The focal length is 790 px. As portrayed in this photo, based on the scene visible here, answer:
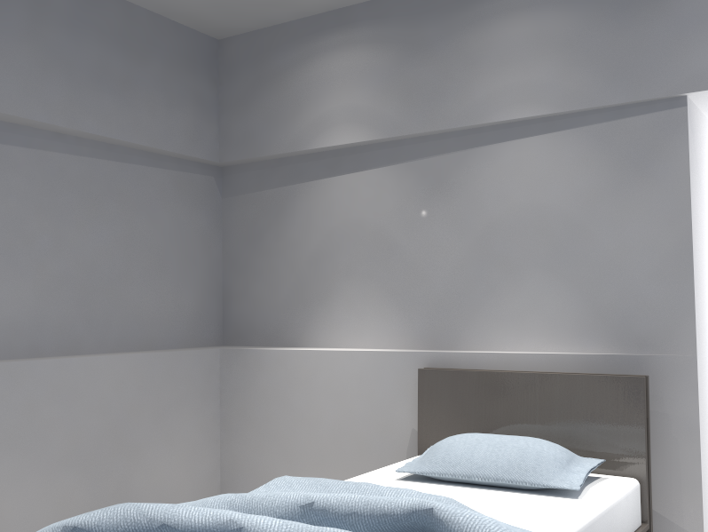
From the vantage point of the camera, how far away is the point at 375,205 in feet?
13.9

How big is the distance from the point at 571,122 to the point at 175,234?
87.6 inches

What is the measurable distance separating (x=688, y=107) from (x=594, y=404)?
52.4 inches

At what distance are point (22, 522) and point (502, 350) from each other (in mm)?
2322

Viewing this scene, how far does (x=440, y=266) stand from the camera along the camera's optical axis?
400 centimetres

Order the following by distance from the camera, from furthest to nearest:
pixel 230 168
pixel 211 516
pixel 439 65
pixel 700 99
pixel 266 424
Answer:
pixel 230 168
pixel 266 424
pixel 439 65
pixel 700 99
pixel 211 516

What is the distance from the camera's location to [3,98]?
3.43 m

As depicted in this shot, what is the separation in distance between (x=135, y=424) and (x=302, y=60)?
217 centimetres

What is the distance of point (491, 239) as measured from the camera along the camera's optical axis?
3.86 m

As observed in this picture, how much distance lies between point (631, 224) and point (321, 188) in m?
1.68

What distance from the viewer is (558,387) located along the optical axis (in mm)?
3437

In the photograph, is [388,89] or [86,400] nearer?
[86,400]

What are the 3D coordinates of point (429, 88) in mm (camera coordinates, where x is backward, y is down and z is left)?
(-4000, -896, -382)

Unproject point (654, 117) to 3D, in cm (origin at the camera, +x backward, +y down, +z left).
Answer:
(-349, -64, -130)

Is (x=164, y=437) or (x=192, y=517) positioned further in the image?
(x=164, y=437)

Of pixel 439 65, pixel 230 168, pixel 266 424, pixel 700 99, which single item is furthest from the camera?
pixel 230 168

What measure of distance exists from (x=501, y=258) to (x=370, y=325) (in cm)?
81

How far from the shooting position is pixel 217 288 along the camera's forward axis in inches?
187

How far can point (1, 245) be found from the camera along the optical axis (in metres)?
3.53

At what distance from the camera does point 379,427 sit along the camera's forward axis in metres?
3.97

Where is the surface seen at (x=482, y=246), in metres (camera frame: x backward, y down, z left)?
(-3.89, -0.10, -0.63)

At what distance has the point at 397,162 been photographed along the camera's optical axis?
13.7ft
